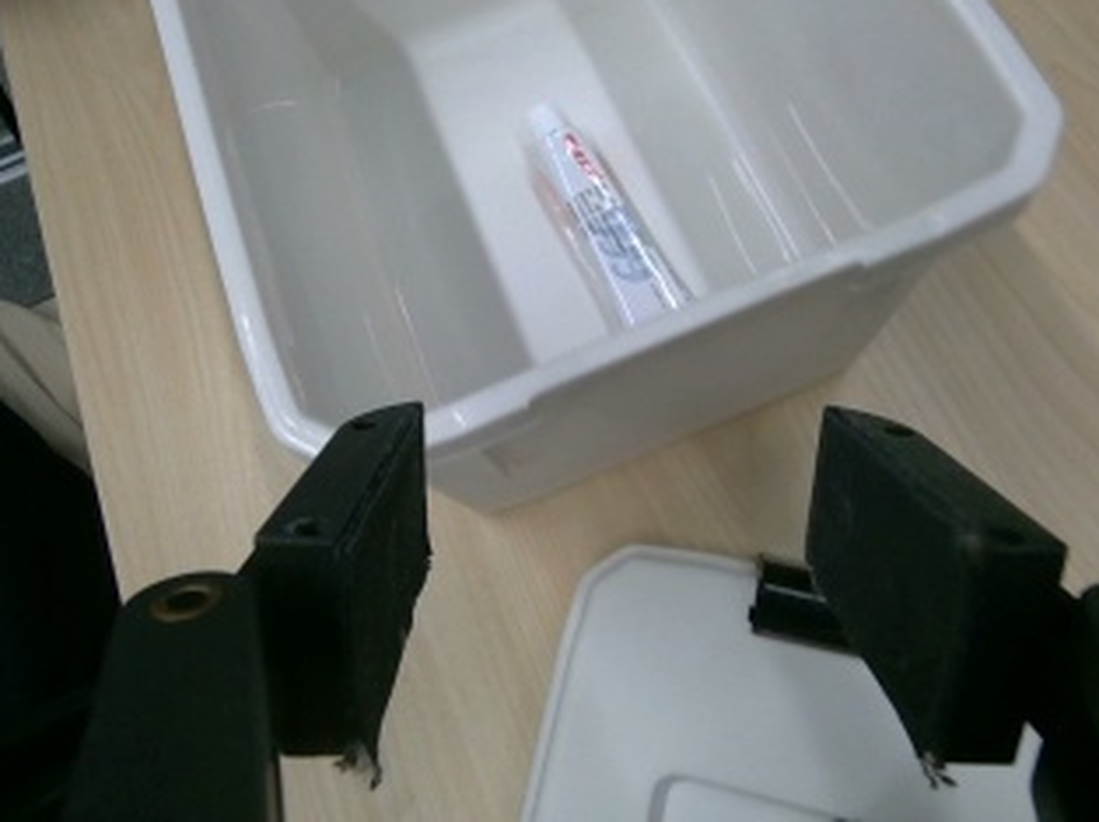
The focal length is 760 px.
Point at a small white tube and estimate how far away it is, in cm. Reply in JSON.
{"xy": [645, 288], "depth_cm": 27.8}
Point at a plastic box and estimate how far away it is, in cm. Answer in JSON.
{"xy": [327, 110], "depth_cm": 33.4}
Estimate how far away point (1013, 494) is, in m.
0.257
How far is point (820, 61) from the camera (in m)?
0.245
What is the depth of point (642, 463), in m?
0.277
